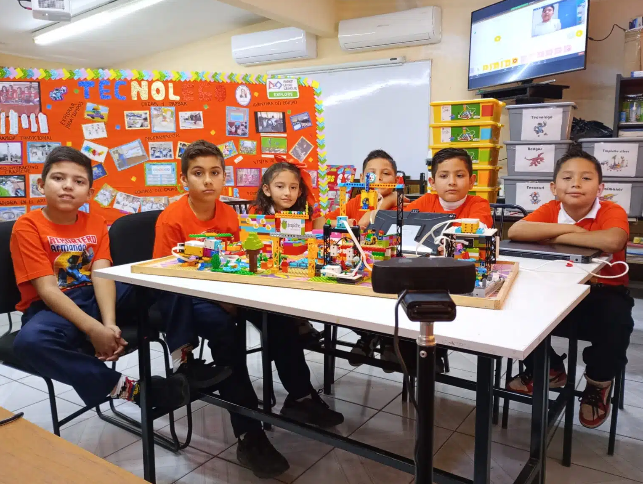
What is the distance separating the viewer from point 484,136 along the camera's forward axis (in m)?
3.71

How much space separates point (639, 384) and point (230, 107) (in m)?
2.58

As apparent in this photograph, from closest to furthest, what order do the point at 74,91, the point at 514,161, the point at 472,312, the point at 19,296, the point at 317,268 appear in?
the point at 472,312 → the point at 317,268 → the point at 19,296 → the point at 74,91 → the point at 514,161

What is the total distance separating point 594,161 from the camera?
1.89m

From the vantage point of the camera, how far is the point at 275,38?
5.64m

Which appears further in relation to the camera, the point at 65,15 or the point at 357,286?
the point at 65,15

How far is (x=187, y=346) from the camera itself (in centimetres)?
161

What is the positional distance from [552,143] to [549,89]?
0.56 m

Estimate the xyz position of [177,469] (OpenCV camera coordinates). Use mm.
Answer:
(-488, 771, 1699)

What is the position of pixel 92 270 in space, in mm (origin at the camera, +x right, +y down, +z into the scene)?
(-832, 105, 1810)

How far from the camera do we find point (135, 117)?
9.04ft

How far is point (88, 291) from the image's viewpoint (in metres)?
1.76

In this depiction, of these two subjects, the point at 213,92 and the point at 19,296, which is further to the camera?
the point at 213,92

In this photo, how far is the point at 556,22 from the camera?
378cm

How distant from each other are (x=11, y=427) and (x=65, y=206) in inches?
46.9

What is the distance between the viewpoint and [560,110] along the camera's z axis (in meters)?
3.53

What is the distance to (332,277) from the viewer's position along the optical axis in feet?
4.52

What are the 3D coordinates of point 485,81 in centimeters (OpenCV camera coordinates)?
(143, -140, 436)

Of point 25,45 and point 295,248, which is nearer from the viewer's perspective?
point 295,248

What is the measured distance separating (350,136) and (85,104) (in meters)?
3.32

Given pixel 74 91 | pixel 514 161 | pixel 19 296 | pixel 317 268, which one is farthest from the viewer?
pixel 514 161

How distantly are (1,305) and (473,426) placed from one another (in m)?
1.76

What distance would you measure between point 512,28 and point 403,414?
340 cm
